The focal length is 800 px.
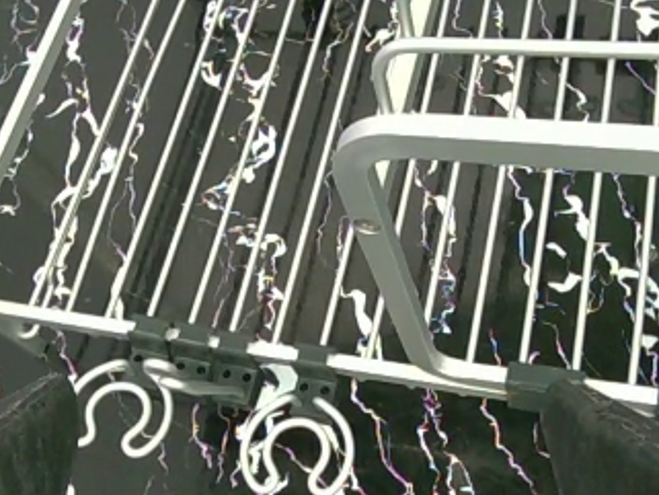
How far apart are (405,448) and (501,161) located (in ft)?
0.799

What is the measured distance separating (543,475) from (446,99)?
230 millimetres

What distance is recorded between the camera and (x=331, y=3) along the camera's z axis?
0.547 meters

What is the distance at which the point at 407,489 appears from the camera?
38.5 centimetres

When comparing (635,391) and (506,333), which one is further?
(506,333)

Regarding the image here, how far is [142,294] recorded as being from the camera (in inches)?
18.56

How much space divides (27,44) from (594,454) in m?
0.571

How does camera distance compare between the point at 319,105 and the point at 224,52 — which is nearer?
the point at 319,105

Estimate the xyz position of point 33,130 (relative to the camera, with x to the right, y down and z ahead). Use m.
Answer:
(-0.203, -0.080, 0.555)

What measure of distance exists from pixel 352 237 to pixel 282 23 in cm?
17.6

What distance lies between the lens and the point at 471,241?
441 millimetres

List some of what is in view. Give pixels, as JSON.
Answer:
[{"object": "silver wire dish rack", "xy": [40, 77]}]

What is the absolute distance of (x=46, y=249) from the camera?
50.3cm

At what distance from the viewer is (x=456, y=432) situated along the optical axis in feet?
1.291

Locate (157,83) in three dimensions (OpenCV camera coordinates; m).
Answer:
(-0.117, -0.110, 0.548)

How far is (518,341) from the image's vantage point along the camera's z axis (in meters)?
0.409

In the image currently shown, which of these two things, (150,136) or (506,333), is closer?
(506,333)

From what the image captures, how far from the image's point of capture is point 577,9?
0.500 meters
